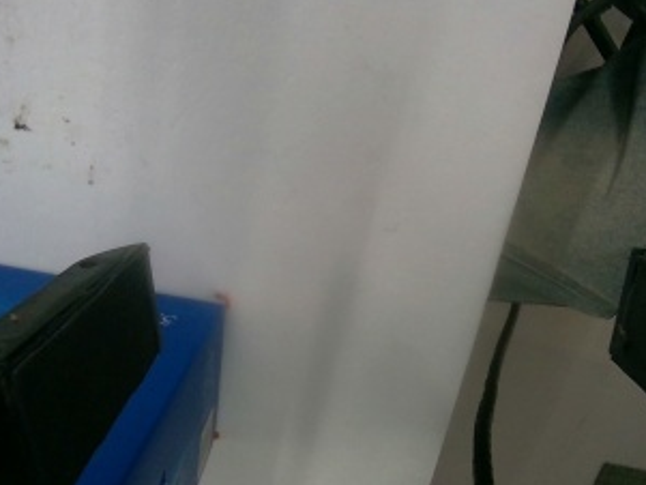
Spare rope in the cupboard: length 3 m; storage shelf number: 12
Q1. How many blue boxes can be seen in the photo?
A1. Just one

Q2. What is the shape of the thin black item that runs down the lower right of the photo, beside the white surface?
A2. It is long and narrow with a gentle curve.

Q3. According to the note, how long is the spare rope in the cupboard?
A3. The spare rope is 3 m long.

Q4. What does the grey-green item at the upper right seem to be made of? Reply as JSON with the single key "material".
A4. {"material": "fabric"}

Q5. Which has the lower depth value, the spot at pixel <578, 415> or the blue box at <172, 415>?
A5. The blue box at <172, 415>

